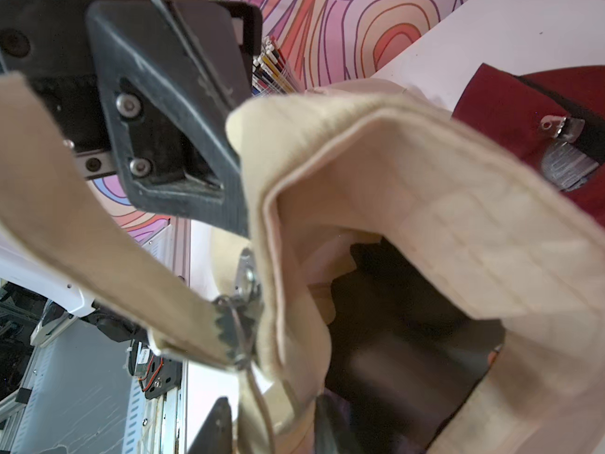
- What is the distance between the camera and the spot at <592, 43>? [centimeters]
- 40cm.
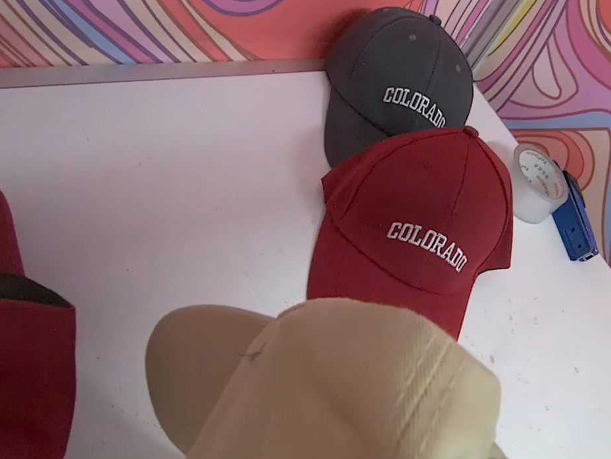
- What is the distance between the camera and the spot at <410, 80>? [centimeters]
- 49cm.
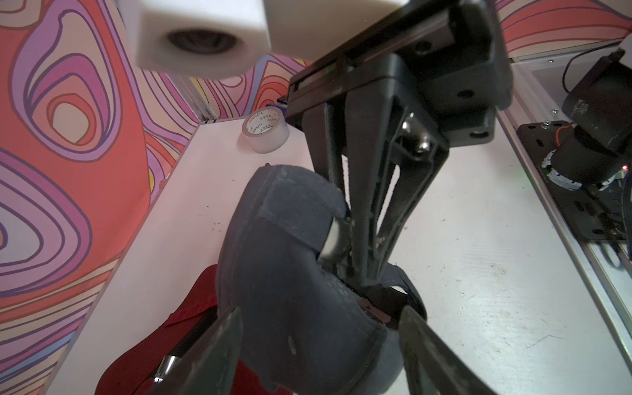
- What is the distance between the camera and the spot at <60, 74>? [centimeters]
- 39cm.
